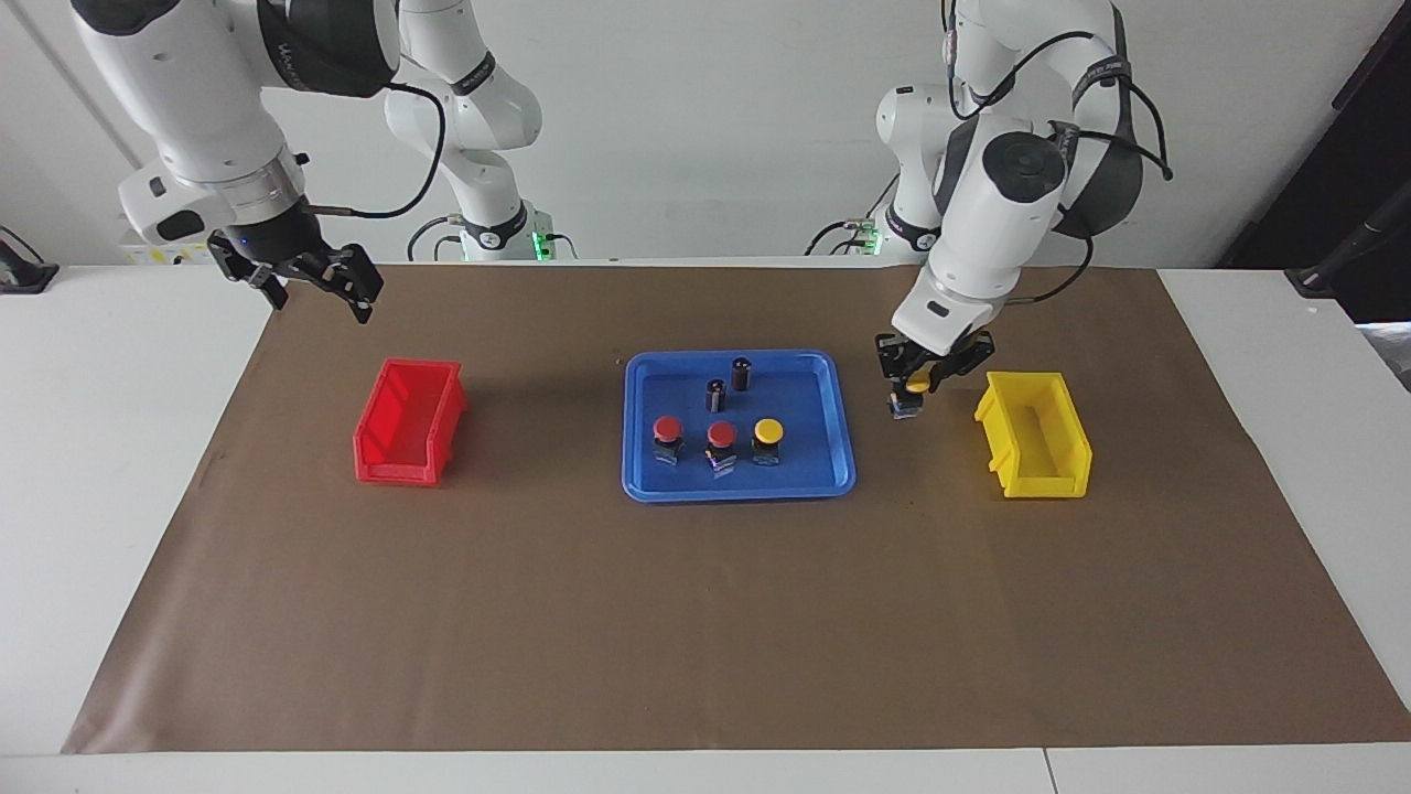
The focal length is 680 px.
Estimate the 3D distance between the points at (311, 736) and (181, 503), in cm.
40.6
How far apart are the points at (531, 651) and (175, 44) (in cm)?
69.0
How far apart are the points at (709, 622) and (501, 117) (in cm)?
83.5
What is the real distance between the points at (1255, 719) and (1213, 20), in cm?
152.4
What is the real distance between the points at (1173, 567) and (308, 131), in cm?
199.5
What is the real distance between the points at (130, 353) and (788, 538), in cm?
109.7
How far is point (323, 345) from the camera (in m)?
1.118
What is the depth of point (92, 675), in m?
0.815
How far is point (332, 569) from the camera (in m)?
0.900
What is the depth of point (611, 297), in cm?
120.2
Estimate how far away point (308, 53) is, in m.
0.519
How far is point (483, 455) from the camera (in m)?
1.005
